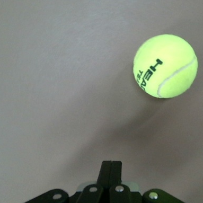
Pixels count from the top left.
Query: How far does the ball at (165, 66) lie from the point of view of this shot (metres)?
Result: Somewhere near 0.18 meters.
Query: Could you estimate how far point (181, 138) is from the camera (metres)?
Result: I'd say 0.25 meters.
Query: Measure how far the ball at (165, 66) and point (136, 34) are from each other. Measure in metres.
Result: ~0.07 meters
